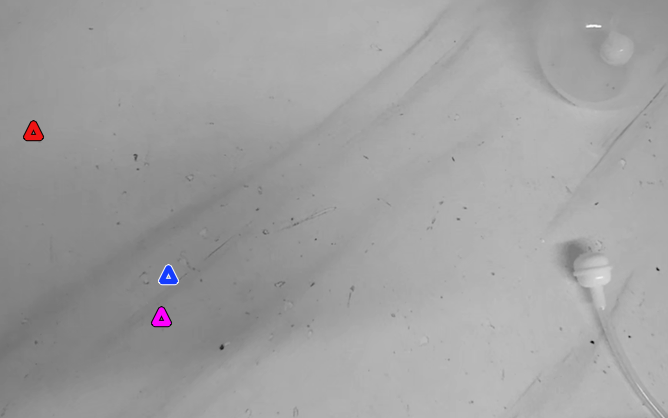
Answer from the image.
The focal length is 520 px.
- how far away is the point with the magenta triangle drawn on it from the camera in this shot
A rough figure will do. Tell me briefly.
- Approximately 0.25 meters.
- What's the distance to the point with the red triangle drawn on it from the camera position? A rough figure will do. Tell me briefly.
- The camera is 0.28 meters from the point with the red triangle drawn on it.
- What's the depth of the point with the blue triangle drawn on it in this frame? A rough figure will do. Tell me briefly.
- Roughly 0.26 meters from the viewpoint.
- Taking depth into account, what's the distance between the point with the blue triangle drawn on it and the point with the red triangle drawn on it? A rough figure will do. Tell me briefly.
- ~0.10 meters
